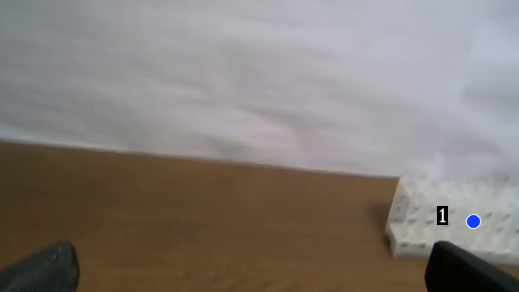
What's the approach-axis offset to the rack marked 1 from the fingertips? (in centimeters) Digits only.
28

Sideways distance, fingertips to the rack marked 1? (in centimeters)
right by 27

